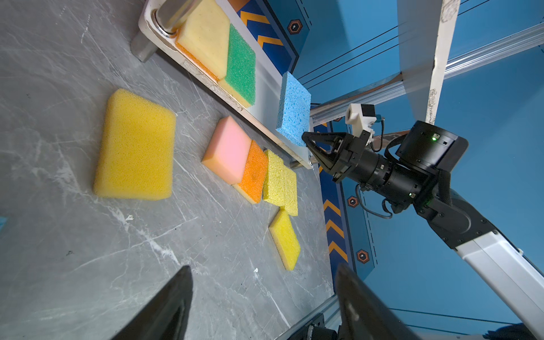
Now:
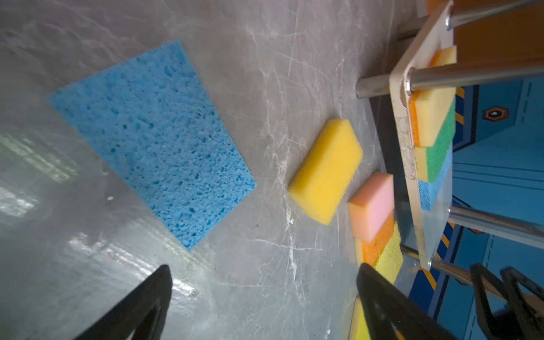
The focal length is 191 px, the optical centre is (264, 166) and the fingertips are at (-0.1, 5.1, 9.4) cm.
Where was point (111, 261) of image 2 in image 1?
out of view
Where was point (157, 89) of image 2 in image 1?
out of view
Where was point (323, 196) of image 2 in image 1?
[150, 174]
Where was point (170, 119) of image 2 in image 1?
out of view
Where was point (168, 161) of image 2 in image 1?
out of view
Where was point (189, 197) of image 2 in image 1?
out of view
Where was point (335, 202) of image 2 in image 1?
[167, 171]
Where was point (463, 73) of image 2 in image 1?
out of view
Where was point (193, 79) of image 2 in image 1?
out of view
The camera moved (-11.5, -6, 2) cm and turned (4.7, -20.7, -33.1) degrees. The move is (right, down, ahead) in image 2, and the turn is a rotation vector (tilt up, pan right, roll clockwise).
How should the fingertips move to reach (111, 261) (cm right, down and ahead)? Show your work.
Same point in image 1: out of view, so can't triangulate
Estimated depth: about 13.2 cm
Right of the camera: about -10.6 cm
Down from the camera: about 6.1 cm
Offset = (right, down, depth) - fingertips = (-10.6, 6.1, 13.2) - (-0.1, 5.1, 9.4) = (-10.5, 1.0, 3.8) cm
Between the fingers? no
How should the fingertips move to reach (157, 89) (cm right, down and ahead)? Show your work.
Same point in image 1: out of view, so can't triangulate
Estimated depth: about 12.0 cm
Right of the camera: about -6.7 cm
Down from the camera: about -4.6 cm
Offset = (right, down, depth) - fingertips = (-6.7, -4.6, 12.0) - (-0.1, 5.1, 9.4) = (-6.6, -9.7, 2.6) cm
Between the fingers? no
